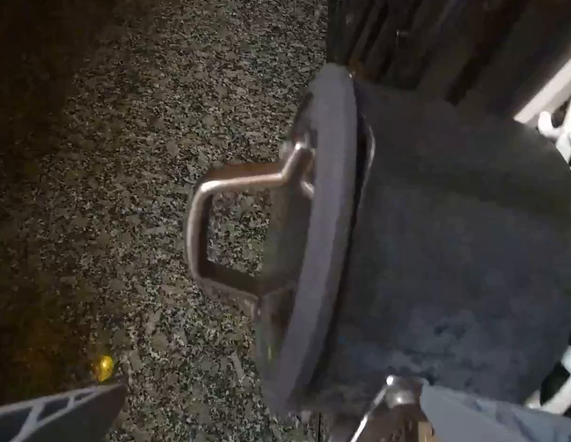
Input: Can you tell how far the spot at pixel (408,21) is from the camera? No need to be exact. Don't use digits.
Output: Sixteen inches.
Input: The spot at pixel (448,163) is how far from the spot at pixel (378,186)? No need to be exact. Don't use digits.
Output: One inch.
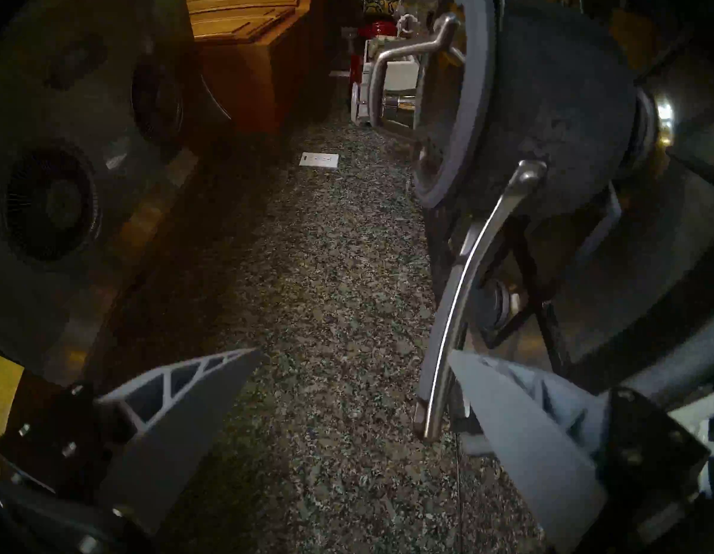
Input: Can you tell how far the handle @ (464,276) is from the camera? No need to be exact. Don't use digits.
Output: Seven inches.
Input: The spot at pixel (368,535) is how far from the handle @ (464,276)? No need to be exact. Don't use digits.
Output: Sixteen inches.
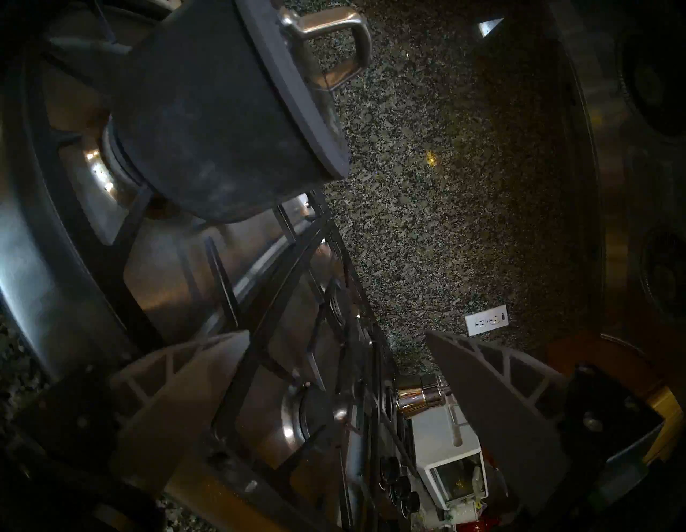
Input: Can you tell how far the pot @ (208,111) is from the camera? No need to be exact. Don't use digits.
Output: Four inches.
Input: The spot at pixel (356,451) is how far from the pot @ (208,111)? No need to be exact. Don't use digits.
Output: Fifteen inches.
